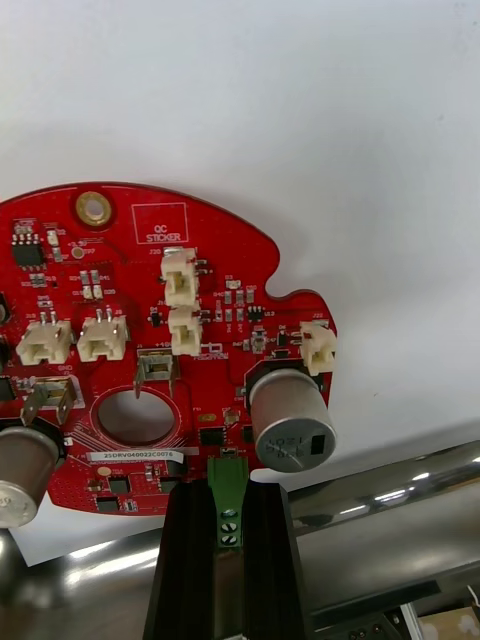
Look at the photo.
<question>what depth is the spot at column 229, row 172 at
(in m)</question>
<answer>0.083</answer>
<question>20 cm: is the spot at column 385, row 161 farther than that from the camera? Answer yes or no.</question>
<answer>No</answer>
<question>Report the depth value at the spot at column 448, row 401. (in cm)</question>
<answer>12.4</answer>
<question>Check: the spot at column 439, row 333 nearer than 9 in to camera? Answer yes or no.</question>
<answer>Yes</answer>
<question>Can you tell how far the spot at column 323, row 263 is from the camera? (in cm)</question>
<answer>9.6</answer>
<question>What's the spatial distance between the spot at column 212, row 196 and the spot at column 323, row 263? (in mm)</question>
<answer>32</answer>
